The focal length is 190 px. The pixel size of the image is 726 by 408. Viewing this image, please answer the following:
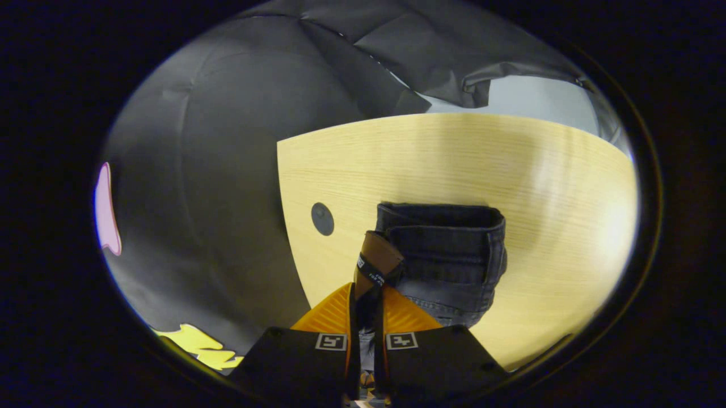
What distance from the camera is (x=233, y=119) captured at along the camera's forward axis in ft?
0.917

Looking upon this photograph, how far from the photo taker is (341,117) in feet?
1.633

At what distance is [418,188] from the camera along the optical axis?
0.182 metres

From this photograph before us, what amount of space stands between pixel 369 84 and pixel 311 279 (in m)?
0.744

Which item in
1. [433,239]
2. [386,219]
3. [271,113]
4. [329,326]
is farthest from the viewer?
[271,113]

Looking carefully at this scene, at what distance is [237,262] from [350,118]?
1.874 feet

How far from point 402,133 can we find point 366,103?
498 millimetres

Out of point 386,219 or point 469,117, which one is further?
point 386,219

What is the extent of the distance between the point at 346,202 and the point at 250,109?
1.140 feet

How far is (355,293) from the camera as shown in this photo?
4.78 inches

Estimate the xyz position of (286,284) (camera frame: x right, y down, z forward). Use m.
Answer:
(-0.236, 0.261, 0.475)

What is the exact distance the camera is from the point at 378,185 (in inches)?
8.39

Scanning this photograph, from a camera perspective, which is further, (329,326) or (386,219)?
(386,219)

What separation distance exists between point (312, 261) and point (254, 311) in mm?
278

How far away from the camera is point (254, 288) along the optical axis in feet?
1.254

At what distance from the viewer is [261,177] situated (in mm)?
377

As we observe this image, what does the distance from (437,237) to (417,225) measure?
3.0cm

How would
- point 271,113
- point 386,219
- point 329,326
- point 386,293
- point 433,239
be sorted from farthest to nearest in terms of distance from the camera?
point 271,113 > point 386,219 > point 433,239 > point 386,293 > point 329,326

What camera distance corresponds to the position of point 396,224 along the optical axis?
192mm

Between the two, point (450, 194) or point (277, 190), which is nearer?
point (450, 194)

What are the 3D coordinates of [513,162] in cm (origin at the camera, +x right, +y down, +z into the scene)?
(12.7, -4.4, 11.3)

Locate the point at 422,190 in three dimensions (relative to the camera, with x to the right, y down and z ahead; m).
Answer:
(0.059, -0.021, 0.179)

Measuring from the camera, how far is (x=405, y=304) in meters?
0.101
